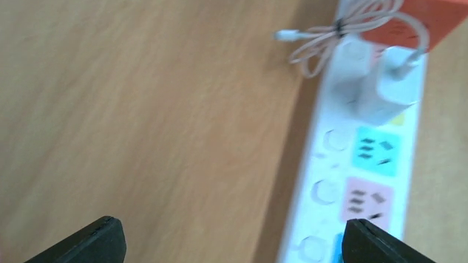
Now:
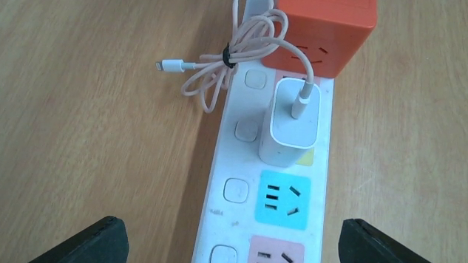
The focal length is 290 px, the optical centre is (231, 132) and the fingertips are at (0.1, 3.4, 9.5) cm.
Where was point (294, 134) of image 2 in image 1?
[397, 92]
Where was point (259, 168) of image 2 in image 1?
[356, 124]
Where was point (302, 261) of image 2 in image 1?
[391, 200]
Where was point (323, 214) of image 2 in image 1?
[410, 166]
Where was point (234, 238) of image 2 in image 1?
[333, 177]
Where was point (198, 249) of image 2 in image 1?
[303, 183]
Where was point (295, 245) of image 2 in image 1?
[385, 188]
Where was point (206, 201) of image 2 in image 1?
[310, 147]
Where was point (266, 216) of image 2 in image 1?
[361, 163]
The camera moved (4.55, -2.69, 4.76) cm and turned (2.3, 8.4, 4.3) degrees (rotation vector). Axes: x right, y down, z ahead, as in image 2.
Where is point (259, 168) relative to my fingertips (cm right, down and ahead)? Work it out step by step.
Same point in image 1: (356, 124)
Lens distortion: small
With the camera's turn undone = (356, 124) rotated by (-2.3, -8.4, -4.3) degrees = (308, 128)
Shift in x = 308 - 259 = 49 px
Pixels from centre = 308 - 231 = 77 px
Depth = (focal length * move right - pixels from centre * move ahead) / shift = (290 * 4.55 - 77 * 4.76) / 49 = (1319.5 - 366.52) / 49 = 952.98 / 49 = 19.4 cm
Right of the camera = (x - centre x) * depth / focal length = (259 - 231) * 19.4 / 290 = 1.9 cm
Down from the camera = (y - centre y) * depth / focal length = (168 - 132) * 19.4 / 290 = 2.4 cm
Offset = (right, down, depth) - fingertips = (1.9, 2.4, 19.4) - (0.1, 3.4, 9.5) = (1.8, -1.0, 9.9) cm
Would closing now pinch that exact spot? no
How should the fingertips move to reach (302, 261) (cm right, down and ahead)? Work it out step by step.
Same point in image 1: (391, 200)
Lens distortion: small
With the camera's turn undone = (391, 200) rotated by (-2.3, -8.4, -4.3) degrees = (345, 197)
Shift in y = 197 - 261 = -64 px
Pixels from centre = 197 - 132 = 65 px
Depth = (focal length * move down - pixels from centre * move ahead) / shift = (290 * (-2.69) - 65 * 4.76) / (-64) = (-780.1 - 309.4) / (-64) = -1089.5 / (-64) = 17.0 cm
Right of the camera = (x - centre x) * depth / focal length = (302 - 231) * 17.0 / 290 = 4.2 cm
Down from the camera = (y - centre y) * depth / focal length = (261 - 132) * 17.0 / 290 = 7.6 cm
Offset = (right, down, depth) - fingertips = (4.2, 7.6, 17.0) - (0.1, 3.4, 9.5) = (4.1, 4.2, 7.5) cm
Would closing now pinch that exact spot? no
